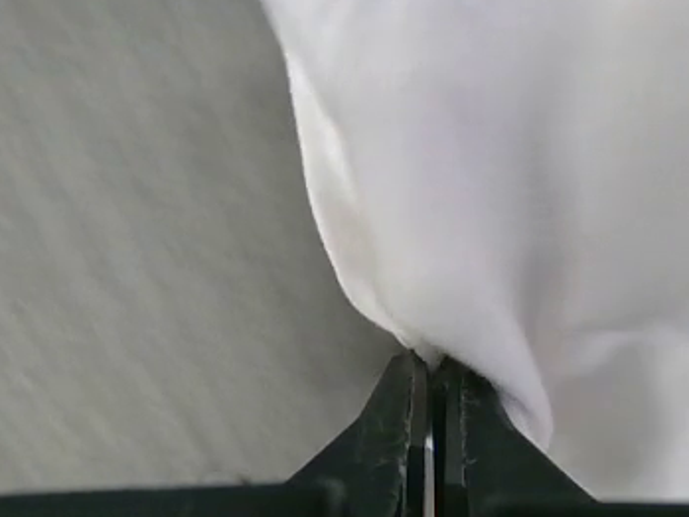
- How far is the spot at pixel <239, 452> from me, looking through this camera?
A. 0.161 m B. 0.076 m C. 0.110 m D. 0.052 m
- A. 0.161 m
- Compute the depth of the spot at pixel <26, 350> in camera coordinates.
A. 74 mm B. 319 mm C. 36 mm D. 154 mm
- D. 154 mm
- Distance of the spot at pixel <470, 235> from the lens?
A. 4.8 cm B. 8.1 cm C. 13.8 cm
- C. 13.8 cm
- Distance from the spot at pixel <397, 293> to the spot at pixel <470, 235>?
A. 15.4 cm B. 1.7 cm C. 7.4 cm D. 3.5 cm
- B. 1.7 cm
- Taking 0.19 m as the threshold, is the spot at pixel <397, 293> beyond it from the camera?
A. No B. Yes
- A. No
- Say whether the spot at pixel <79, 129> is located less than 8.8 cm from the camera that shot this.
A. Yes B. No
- B. No
